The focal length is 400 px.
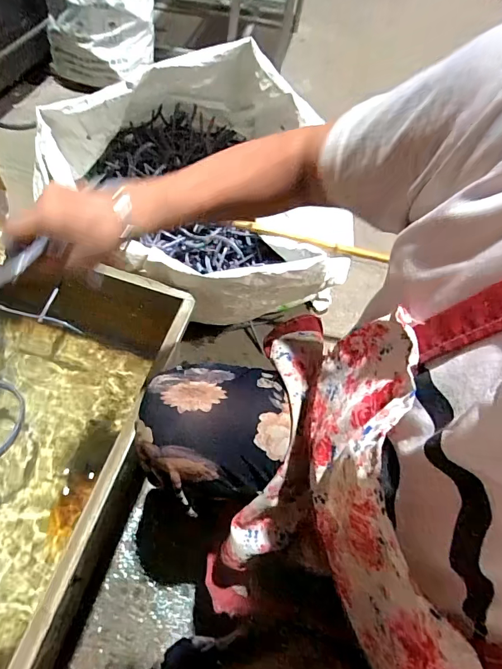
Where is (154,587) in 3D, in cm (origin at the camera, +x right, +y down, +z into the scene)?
(-16.8, 42.6, 65.7)

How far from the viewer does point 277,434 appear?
387mm

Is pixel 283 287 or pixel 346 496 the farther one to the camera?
pixel 283 287

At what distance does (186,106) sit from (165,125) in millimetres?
66

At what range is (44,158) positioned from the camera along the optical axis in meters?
0.63

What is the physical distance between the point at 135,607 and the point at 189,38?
8.560 ft

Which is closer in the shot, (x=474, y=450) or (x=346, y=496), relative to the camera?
(x=474, y=450)

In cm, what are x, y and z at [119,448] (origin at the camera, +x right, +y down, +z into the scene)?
(-17.7, 15.2, 50.5)

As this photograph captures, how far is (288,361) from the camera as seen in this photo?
1.423ft

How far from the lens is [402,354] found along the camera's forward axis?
0.26m

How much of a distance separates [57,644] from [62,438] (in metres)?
0.31

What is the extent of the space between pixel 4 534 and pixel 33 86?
5.605 ft

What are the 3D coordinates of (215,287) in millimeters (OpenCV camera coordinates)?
(-67, -77, 669)

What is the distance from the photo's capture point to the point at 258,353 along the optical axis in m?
0.95

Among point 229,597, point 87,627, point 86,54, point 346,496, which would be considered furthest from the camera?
point 86,54

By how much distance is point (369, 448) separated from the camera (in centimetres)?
22.8

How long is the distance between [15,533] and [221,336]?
58.1 cm

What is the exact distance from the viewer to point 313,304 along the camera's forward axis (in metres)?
1.04

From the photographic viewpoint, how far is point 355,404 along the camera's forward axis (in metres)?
0.28

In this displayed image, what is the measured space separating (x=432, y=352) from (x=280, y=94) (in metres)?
0.63

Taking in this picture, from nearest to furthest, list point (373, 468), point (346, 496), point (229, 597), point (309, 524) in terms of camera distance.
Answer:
point (373, 468)
point (346, 496)
point (309, 524)
point (229, 597)

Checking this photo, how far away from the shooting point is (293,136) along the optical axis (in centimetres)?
38.1

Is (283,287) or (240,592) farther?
(283,287)
